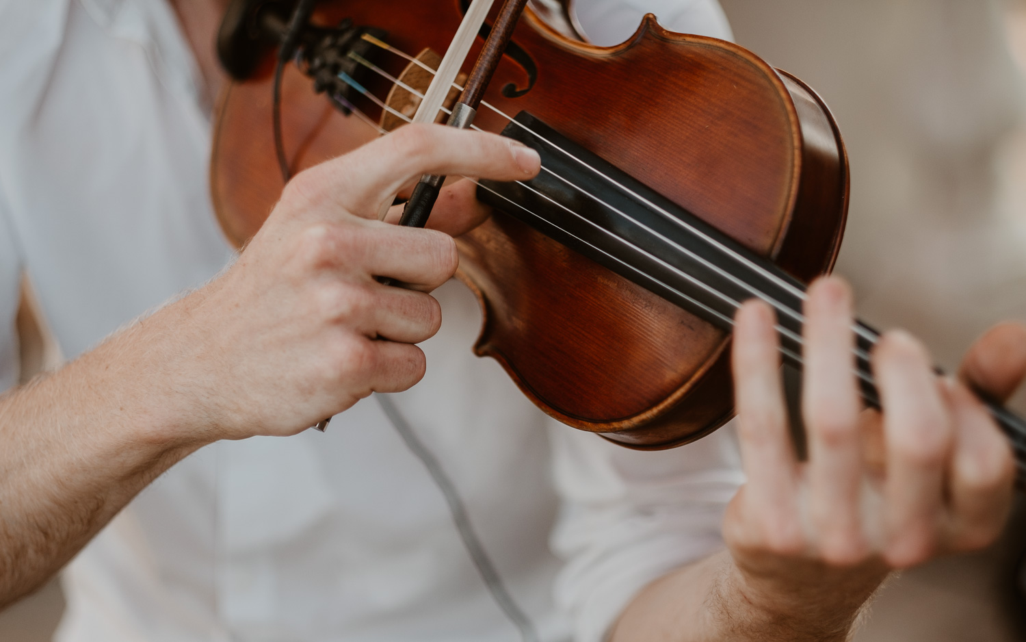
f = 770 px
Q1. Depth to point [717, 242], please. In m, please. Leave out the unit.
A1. 0.252

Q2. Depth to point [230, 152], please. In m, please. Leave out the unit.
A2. 0.408

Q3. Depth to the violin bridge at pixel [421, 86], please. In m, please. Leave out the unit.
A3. 0.339

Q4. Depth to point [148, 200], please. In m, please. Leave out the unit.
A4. 0.430

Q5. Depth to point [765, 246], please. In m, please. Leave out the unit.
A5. 0.250

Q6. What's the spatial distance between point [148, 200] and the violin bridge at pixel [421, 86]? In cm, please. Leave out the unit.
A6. 19.0

